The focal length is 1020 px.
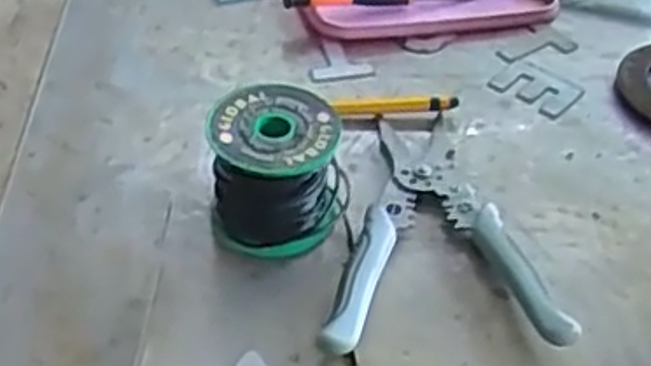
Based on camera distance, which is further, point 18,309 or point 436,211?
point 436,211

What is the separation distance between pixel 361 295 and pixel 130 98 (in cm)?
23.7

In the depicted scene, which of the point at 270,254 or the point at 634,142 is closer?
the point at 270,254

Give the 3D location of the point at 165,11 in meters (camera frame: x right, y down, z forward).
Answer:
(-0.114, -0.123, 0.736)

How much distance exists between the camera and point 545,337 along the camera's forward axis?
518 millimetres

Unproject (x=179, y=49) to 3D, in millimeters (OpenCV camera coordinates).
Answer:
(-101, -92, 710)

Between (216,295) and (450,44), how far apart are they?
274mm

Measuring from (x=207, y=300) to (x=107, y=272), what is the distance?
55 mm

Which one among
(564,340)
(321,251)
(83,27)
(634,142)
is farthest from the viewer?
(83,27)

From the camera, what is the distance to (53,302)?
53.6 centimetres

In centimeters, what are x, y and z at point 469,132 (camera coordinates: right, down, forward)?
(9.3, -3.3, 65.2)

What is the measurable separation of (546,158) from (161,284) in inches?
9.83

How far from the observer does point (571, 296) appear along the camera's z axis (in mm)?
552

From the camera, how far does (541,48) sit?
72.3 centimetres

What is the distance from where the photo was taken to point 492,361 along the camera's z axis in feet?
1.70

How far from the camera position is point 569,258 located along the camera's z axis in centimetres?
57.5

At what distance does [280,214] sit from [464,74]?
0.22 m

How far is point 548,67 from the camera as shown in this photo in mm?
702

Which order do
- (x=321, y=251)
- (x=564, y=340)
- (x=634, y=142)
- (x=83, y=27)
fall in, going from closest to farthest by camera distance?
(x=564, y=340)
(x=321, y=251)
(x=634, y=142)
(x=83, y=27)

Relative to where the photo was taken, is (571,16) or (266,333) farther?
(571,16)

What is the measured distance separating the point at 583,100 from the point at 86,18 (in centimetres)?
35.7

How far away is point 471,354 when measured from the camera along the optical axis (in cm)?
52.0

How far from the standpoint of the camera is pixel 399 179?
1.989ft
